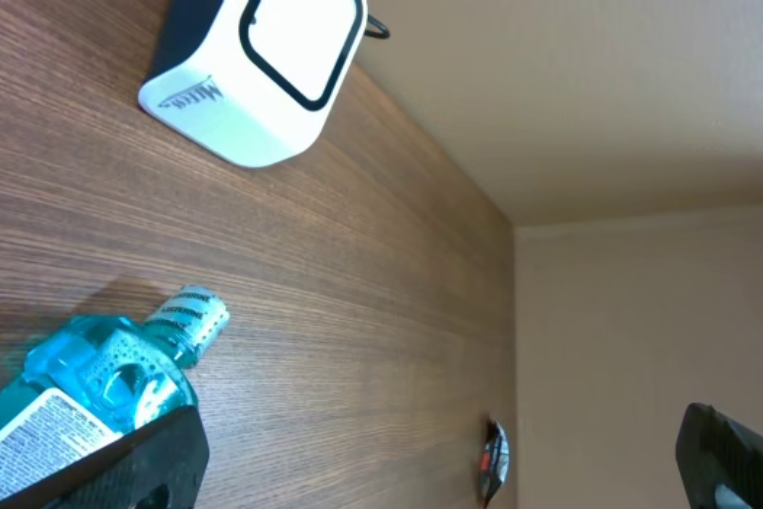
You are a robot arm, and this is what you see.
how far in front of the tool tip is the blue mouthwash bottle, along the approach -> around 0.080 m
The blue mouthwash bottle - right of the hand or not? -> no
